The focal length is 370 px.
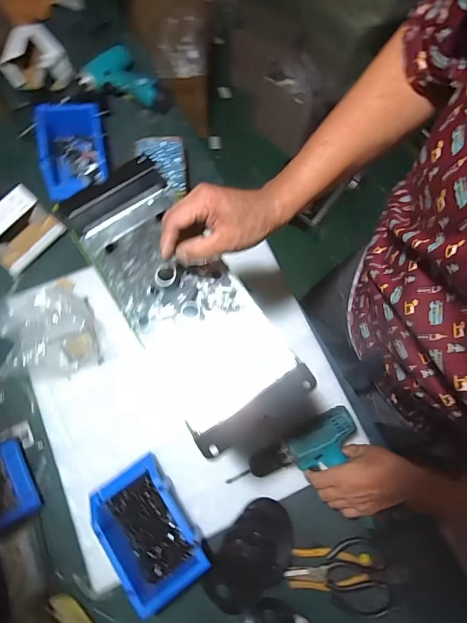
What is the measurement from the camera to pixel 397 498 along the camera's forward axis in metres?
0.51

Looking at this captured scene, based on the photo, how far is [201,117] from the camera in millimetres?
1558

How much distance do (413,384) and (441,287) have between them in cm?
11.8

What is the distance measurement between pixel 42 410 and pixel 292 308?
1.608 ft

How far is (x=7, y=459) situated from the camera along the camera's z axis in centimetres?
59.5

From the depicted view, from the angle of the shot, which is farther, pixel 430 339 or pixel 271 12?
pixel 271 12

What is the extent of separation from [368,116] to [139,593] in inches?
26.08

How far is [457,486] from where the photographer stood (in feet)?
1.43

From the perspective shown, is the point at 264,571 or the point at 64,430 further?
the point at 64,430

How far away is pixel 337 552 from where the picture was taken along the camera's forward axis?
0.59 meters

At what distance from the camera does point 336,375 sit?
67.1 centimetres

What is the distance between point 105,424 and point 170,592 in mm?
272

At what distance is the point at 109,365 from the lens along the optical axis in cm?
67.0

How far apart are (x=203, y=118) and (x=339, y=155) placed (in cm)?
138.1

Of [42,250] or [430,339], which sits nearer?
[430,339]

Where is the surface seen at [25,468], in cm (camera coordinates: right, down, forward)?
(-33.8, 25.6, 59.6)

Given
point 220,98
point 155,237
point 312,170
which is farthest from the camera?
point 220,98

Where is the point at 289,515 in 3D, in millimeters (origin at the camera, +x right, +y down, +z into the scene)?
(93, 339, 609)

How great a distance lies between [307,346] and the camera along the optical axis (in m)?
0.68

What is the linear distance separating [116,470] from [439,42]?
26.96 inches

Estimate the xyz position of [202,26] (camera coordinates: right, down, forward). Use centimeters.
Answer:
(-12.3, -112.2, 144.2)

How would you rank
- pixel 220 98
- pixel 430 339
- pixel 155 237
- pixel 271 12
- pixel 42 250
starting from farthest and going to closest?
pixel 220 98 → pixel 271 12 → pixel 42 250 → pixel 155 237 → pixel 430 339

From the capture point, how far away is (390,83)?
35.3cm
